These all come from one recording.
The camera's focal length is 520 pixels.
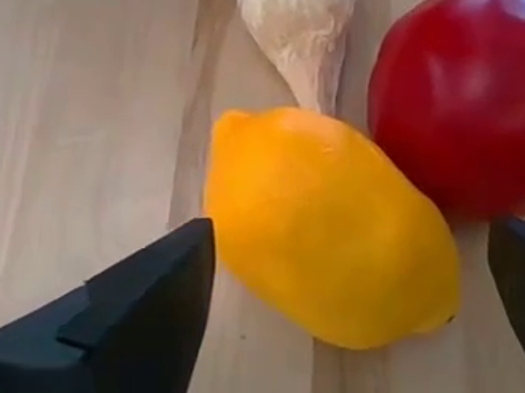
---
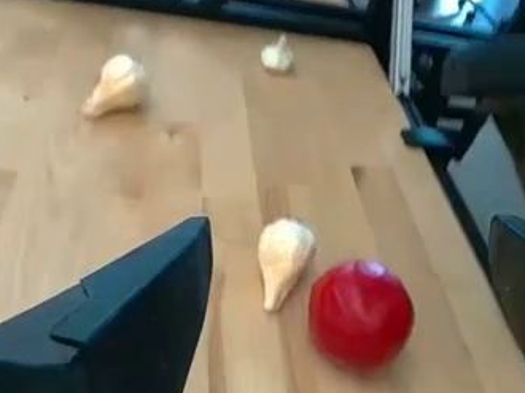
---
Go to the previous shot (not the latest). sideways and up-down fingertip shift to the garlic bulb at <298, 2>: Left by 1.1 centimetres and up by 4.6 centimetres
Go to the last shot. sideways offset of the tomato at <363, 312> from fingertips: Right by 2.7 centimetres
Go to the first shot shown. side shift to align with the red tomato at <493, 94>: Right by 3.8 centimetres
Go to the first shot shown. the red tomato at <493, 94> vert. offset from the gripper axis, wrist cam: Up by 2.6 centimetres
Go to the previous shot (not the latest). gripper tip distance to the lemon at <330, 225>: 1.1 centimetres
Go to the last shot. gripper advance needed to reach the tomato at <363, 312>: 16.5 centimetres
